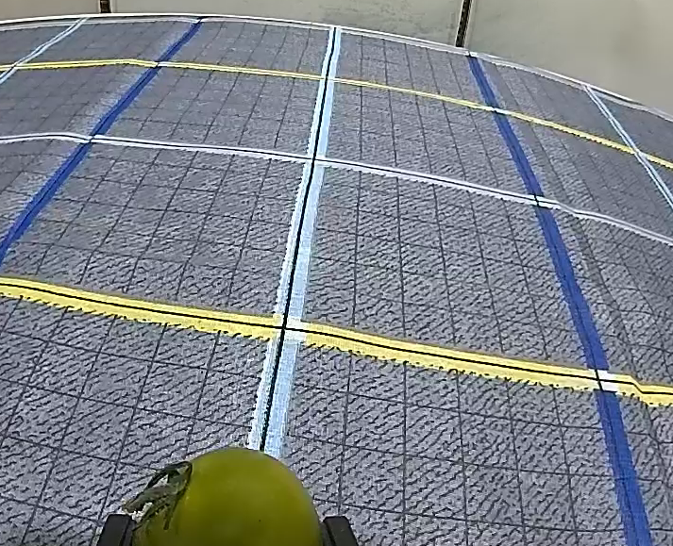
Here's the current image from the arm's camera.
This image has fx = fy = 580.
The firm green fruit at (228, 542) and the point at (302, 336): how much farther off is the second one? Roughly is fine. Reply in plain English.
8 centimeters behind.
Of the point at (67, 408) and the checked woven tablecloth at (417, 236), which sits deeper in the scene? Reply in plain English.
the checked woven tablecloth at (417, 236)
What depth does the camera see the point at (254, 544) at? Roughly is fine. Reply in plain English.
Somewhere near 9 centimeters.
